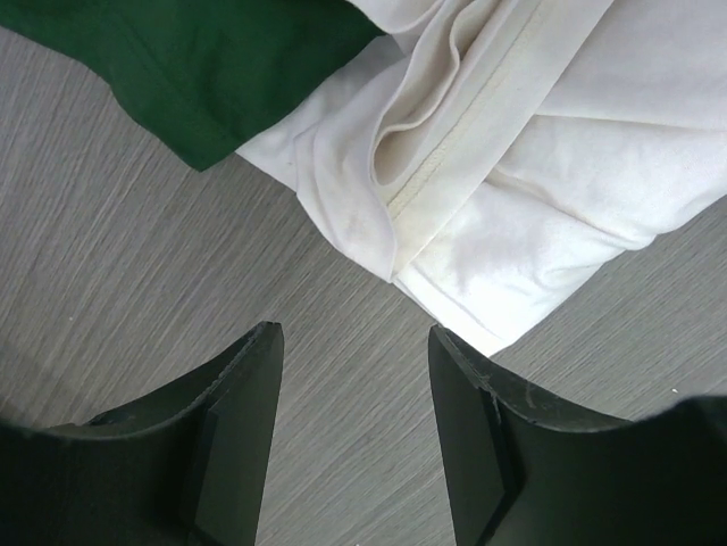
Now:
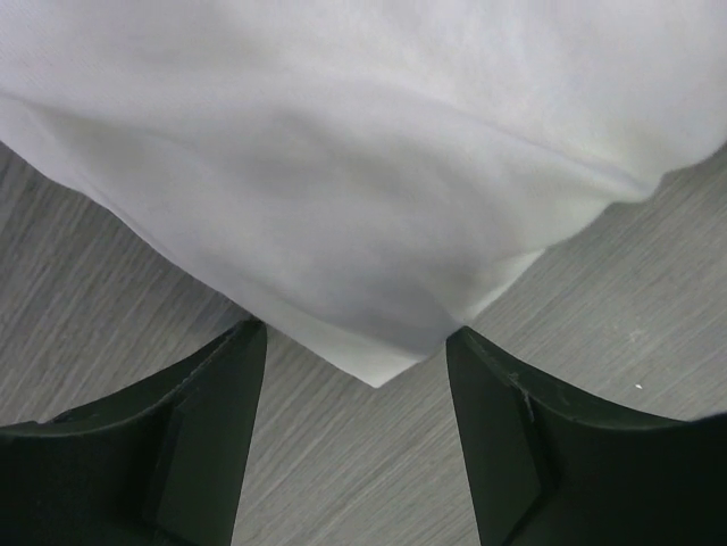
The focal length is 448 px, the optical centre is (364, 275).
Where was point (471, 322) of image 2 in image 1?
[546, 327]
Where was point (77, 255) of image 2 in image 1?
[325, 268]
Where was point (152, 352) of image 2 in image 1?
[352, 327]
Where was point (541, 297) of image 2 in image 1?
[593, 314]
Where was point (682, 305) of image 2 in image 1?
[701, 330]
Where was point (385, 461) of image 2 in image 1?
hidden
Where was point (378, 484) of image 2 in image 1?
hidden
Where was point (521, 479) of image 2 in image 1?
on the gripper
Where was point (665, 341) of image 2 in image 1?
[691, 356]
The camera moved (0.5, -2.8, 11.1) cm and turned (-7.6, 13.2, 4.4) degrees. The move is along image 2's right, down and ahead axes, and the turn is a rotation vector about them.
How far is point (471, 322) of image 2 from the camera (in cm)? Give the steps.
Same point in image 1: (546, 327)
Lens distortion: small
Without the rotation = (546, 327) rotated by (7.6, -13.2, -4.4) degrees = (435, 256)
Shift in y = 256 - 322 = -66 px
Pixels from centre = 256 - 275 = -19 px
Depth = (focal length * move down - pixels from centre * move ahead) / shift = (448 * (-2.8) - (-19) * 11.1) / (-66) = (-1254.4 - (-210.9)) / (-66) = -1043.5 / (-66) = 15.8 cm
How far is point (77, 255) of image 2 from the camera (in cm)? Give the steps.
Same point in image 1: (325, 268)
Lens distortion: small
Without the rotation = (325, 268) rotated by (7.6, -13.2, -4.4) degrees = (213, 213)
Shift in x = 213 - 77 = 136 px
Pixels from centre = 213 - 364 = -151 px
Depth = (focal length * move right - pixels from centre * move ahead) / shift = (448 * 0.5 - (-151) * 11.1) / 136 = (224 - (-1676.1)) / 136 = 1900.1 / 136 = 14.0 cm
